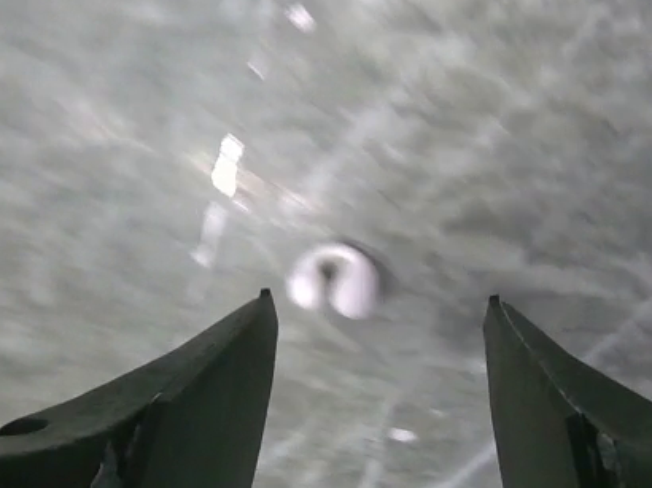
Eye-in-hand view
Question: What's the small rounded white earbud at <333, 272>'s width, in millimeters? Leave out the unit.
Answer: 29

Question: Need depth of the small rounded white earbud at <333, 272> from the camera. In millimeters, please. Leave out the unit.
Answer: 208

